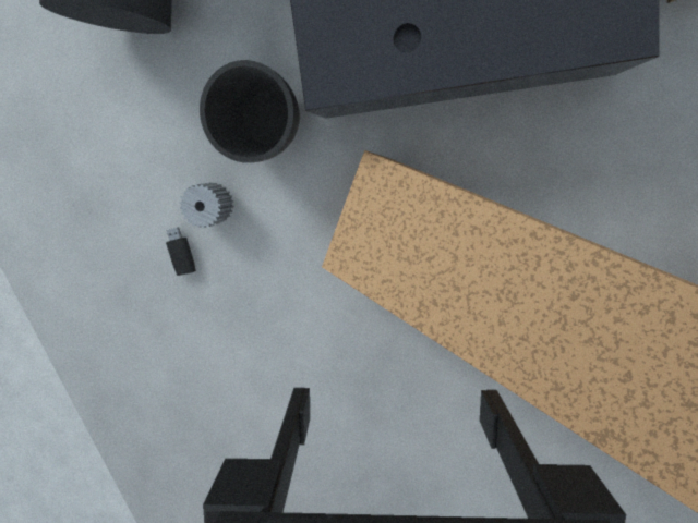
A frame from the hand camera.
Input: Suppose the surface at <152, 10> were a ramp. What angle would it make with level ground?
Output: ~75°.
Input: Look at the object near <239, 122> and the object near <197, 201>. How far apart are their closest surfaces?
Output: ~24 mm.
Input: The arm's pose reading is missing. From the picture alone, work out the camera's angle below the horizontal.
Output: ~74°.
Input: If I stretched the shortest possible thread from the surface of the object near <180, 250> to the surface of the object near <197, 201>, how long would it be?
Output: ~15 mm.
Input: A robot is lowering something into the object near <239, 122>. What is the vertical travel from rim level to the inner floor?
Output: ~32 mm.
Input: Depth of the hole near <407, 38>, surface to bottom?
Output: ~8 mm.
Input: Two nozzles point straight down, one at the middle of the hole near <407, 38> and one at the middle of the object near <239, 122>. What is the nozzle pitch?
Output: ~83 mm.
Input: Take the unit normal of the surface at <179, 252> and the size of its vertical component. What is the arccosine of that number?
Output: ~2°.
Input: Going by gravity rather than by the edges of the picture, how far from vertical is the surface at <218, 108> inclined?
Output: ~9°.
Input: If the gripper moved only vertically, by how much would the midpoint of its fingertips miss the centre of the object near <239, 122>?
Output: ~135 mm.
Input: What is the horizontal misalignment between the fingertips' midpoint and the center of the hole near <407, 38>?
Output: ~138 mm.
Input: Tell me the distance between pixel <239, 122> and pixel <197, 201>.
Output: ~49 mm.
